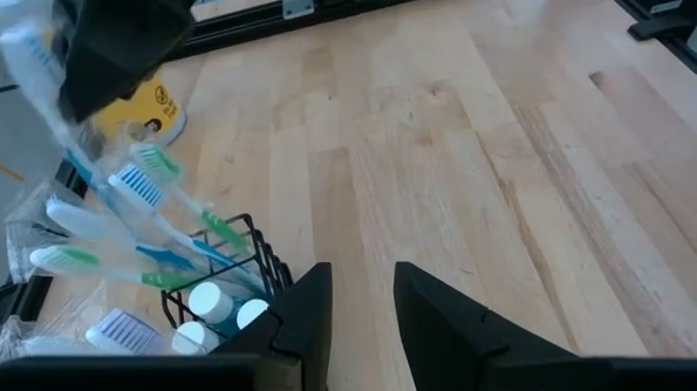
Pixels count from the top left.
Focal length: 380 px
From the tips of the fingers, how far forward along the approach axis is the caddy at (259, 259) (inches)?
about 5.7 in
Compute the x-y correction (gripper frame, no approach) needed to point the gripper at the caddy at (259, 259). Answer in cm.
5.7 cm left and 7.1 cm down
